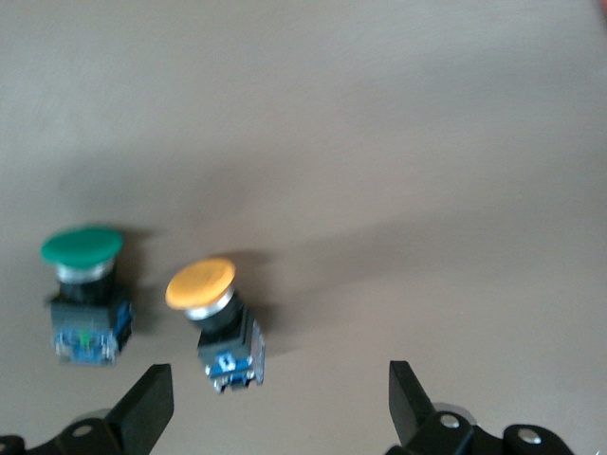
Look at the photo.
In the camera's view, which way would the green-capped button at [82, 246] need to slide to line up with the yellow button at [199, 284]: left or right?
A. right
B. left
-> A
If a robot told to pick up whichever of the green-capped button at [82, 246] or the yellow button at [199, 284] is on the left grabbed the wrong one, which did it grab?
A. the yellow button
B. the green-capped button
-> A
